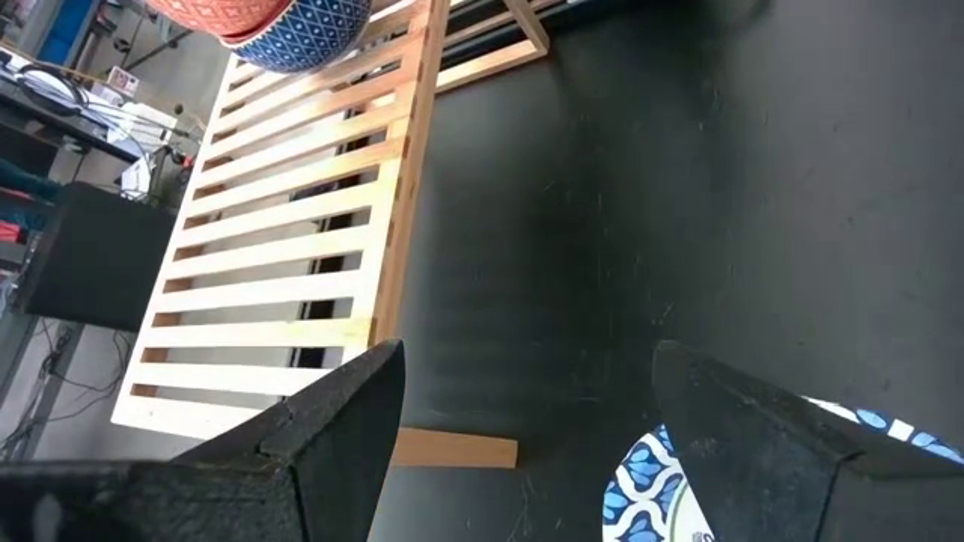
> Is the gap between the fingertips and the blue-patterned bowl at (312,32) smaller than 60cm? Write 1 for yes and 0 for no.
1
